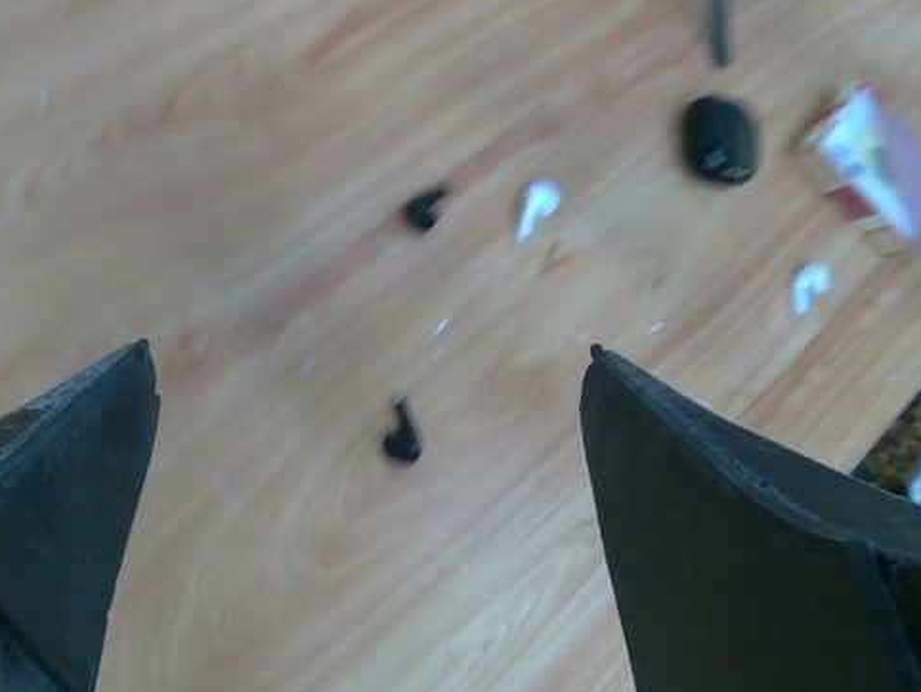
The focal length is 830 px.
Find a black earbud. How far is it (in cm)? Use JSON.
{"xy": [402, 431], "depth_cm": 39.6}
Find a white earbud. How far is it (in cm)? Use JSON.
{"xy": [539, 207], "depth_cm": 44.4}
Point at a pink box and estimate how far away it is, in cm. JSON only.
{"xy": [872, 165], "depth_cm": 50.1}
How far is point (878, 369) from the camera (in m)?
0.493
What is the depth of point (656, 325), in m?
0.456
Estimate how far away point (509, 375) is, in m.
0.424
